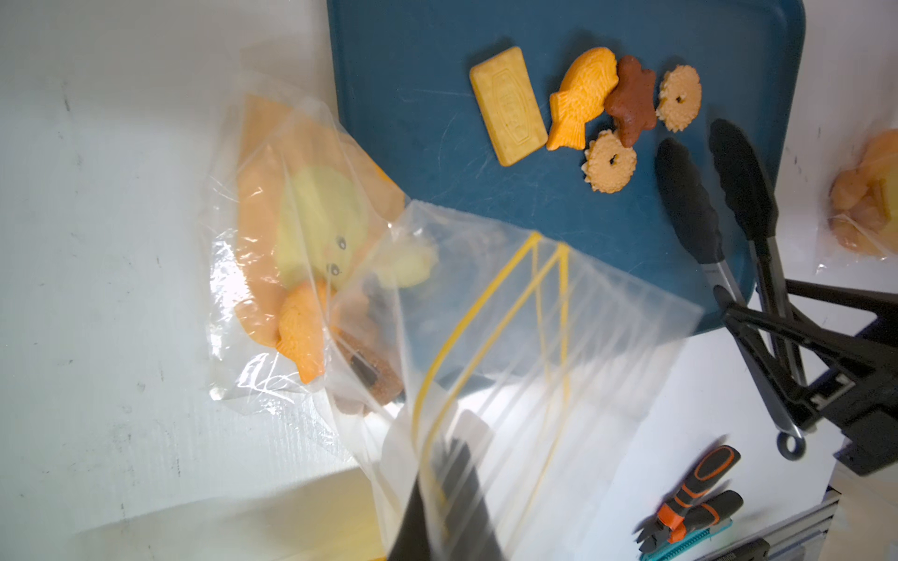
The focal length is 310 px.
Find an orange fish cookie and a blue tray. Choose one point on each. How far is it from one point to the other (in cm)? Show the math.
Orange fish cookie: at (299, 331), depth ~ 16.9 cm
Blue tray: at (414, 96), depth ~ 18.1 cm
Difference in the image plane ~ 13.9 cm
Depth difference = 18.1 - 16.9 = 1.2 cm
Distance = sqrt(difference in the image plane**2 + depth difference**2) = sqrt(13.9**2 + 1.2**2) = 14.0 cm
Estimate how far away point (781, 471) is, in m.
0.449
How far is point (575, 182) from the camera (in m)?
0.228
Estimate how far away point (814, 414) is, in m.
0.221
